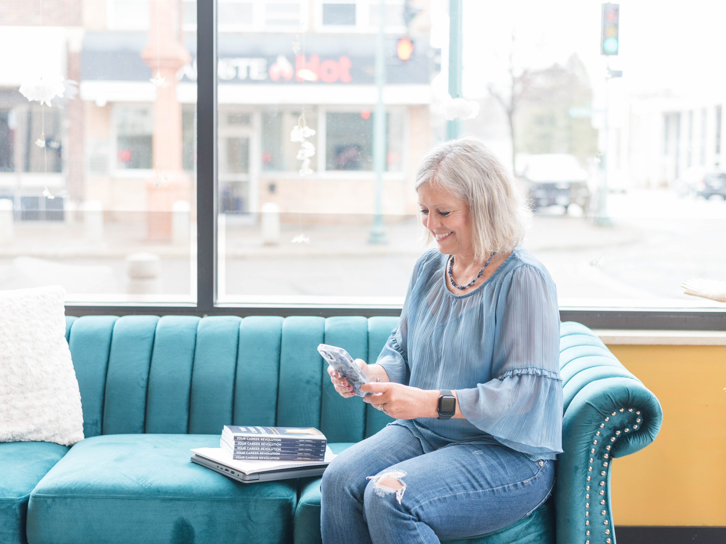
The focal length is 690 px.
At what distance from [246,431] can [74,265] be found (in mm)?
1401

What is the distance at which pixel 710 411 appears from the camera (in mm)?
2689

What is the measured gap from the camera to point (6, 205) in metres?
2.96

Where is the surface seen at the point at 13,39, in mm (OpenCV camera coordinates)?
(-1470, -978, 2913)

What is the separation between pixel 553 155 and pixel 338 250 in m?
1.01

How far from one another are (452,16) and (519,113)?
50cm

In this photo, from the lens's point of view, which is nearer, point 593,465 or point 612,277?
point 593,465

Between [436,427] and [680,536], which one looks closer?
[436,427]

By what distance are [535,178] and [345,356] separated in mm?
1600

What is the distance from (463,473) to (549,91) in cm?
182

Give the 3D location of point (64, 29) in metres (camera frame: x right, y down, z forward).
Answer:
(-1.26, -1.02, 2.92)

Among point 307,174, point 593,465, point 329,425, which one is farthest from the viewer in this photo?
point 307,174

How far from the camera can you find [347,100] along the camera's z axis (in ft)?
9.70

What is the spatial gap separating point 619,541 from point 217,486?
163 cm

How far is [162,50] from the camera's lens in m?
2.93

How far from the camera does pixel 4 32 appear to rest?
2.91m

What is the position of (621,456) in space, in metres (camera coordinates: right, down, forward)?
(0.84, 0.60, 2.25)

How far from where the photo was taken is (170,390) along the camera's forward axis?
2.55 meters

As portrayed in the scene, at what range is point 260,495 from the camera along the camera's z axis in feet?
6.58

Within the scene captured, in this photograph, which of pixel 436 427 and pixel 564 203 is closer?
pixel 436 427

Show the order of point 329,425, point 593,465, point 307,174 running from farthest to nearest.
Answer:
1. point 307,174
2. point 329,425
3. point 593,465

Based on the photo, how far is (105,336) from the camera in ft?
8.62

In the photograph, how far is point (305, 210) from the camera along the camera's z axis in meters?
3.00
